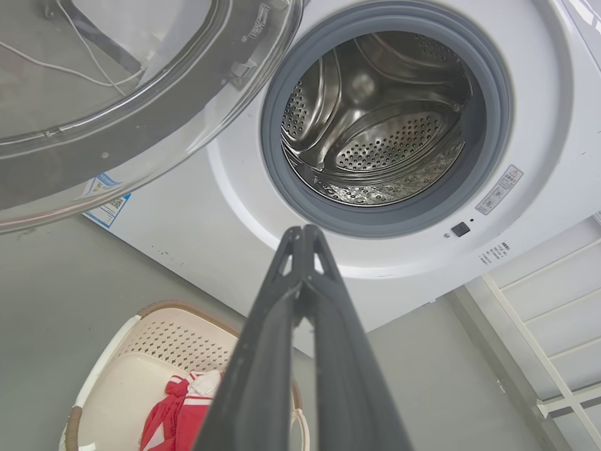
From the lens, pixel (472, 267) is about 0.522 metres away.
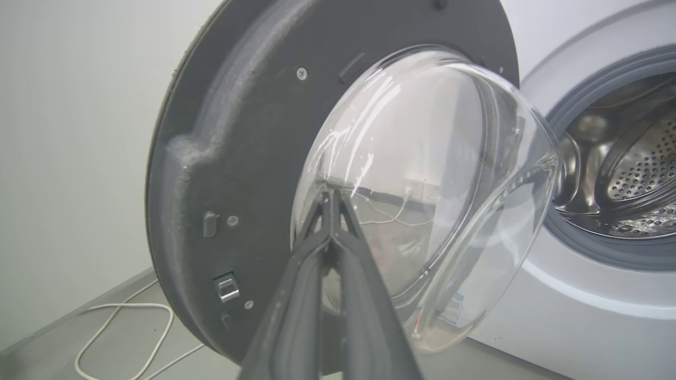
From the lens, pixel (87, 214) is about 0.578 metres away.
